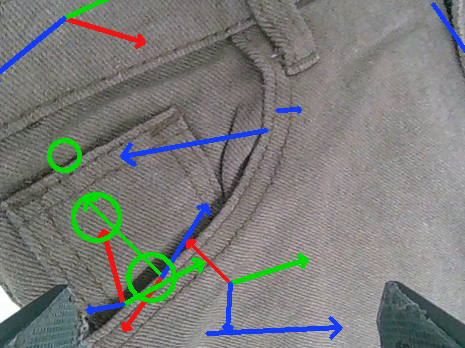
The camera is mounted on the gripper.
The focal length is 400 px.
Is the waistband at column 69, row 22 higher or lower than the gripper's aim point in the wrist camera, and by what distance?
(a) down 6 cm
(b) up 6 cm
(b) up 6 cm

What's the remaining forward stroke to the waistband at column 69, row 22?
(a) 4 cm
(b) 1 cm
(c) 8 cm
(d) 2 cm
(a) 4 cm

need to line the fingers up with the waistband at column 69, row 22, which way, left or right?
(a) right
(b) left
(b) left

